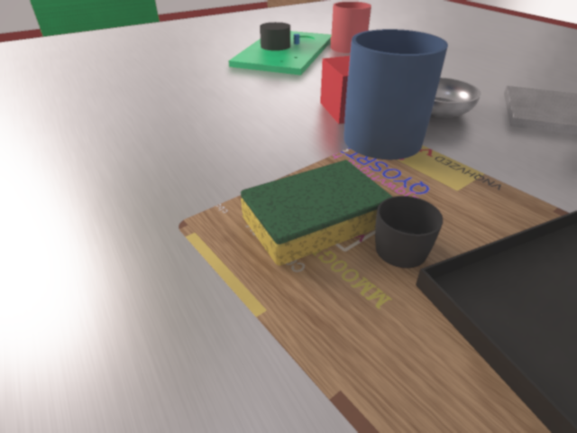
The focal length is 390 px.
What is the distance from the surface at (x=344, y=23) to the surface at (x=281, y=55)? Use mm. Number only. 120
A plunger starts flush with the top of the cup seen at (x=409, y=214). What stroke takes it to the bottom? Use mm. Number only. 30
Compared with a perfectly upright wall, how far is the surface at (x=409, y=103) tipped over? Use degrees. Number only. 1
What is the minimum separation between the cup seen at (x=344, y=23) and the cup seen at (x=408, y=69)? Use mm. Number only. 269
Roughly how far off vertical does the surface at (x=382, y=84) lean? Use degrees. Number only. 0
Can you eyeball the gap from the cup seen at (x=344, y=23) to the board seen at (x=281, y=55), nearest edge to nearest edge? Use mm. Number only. 6
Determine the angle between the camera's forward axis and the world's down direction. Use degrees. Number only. 51
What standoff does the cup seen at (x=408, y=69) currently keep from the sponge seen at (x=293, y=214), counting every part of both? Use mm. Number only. 58
